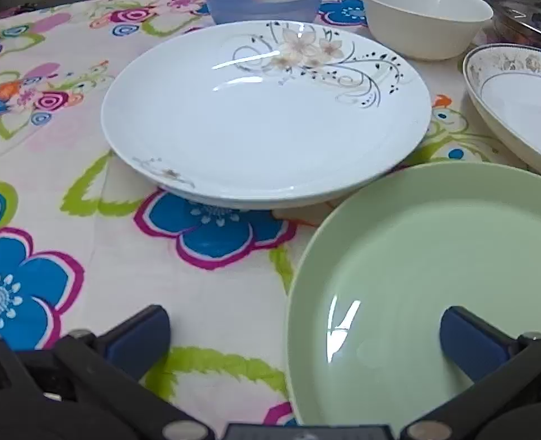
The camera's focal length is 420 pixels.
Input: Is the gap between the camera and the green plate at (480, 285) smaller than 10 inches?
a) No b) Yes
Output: b)
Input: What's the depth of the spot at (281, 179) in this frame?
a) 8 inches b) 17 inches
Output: a)
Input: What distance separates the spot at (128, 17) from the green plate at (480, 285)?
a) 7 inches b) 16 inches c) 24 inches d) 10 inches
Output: b)
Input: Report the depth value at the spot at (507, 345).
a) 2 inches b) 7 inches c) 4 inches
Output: c)
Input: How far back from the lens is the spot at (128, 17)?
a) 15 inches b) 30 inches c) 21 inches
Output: a)
